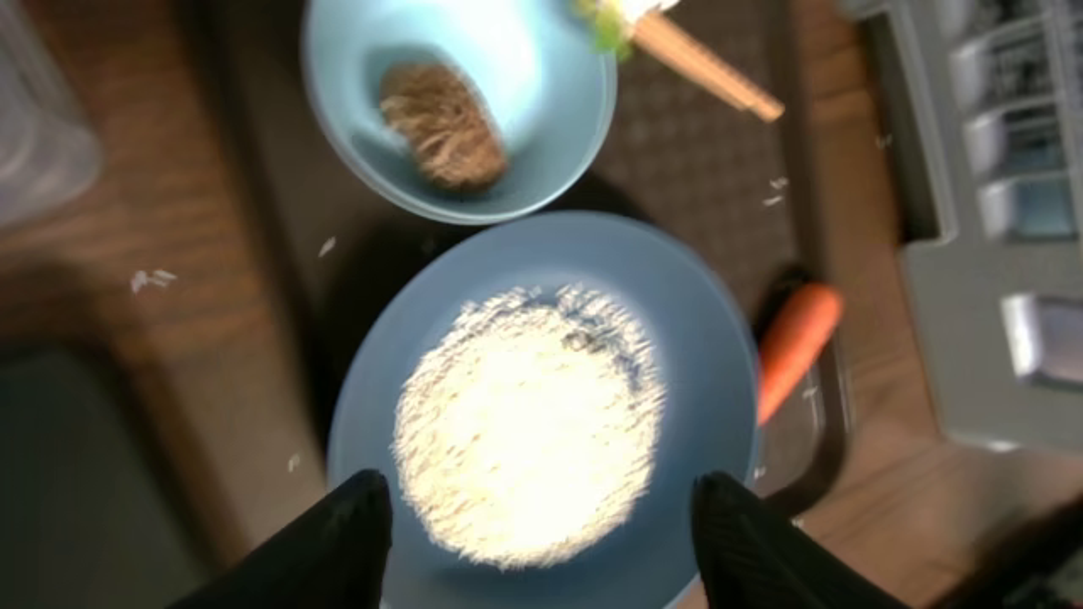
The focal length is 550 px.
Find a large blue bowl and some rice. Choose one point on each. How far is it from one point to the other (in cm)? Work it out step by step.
Large blue bowl: at (516, 43), depth ≈ 25.5 cm
Rice: at (528, 413), depth ≈ 27.9 cm
Offset in the image plane ≈ 17.7 cm
Depth offset = 27.9 − 25.5 = 2.4 cm
Straight-line distance = √(offset in the image plane² + depth offset²) = √(17.7² + 2.4²) = 17.9 cm
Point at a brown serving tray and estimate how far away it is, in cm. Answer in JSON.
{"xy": [694, 159], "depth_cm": 30.7}
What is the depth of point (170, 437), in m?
0.227
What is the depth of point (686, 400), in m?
0.299
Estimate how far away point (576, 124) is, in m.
0.243
